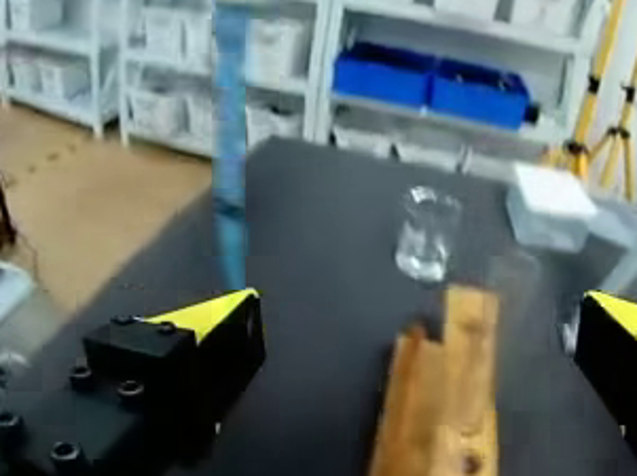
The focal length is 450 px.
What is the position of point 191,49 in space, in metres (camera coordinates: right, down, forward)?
(-0.673, -0.890, 2.037)

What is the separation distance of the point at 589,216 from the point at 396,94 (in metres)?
1.356

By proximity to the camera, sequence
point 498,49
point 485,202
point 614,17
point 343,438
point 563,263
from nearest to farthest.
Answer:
point 343,438 < point 563,263 < point 485,202 < point 614,17 < point 498,49

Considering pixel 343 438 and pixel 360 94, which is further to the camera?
pixel 360 94

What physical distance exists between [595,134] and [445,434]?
2.392m

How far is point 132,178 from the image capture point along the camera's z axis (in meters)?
2.155

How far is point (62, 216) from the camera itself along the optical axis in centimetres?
180.7

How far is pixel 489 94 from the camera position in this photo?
161.8cm

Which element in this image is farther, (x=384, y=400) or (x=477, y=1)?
(x=477, y=1)

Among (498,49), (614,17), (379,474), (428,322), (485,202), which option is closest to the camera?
(379,474)

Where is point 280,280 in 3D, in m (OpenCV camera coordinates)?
(-0.042, 0.046, 0.485)

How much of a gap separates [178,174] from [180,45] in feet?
2.169

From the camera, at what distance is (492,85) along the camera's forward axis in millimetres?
1925

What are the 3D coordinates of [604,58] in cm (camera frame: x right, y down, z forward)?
(109.7, -67.2, 136.7)

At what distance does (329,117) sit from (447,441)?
1902 mm

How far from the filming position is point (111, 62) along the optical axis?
2491mm

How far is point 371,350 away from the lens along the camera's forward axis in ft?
1.345

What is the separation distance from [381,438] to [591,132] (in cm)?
235.3

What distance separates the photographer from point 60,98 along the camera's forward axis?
101.12 inches

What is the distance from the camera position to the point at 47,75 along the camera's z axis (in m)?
2.509

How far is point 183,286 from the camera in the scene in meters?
0.457

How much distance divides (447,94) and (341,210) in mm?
1283
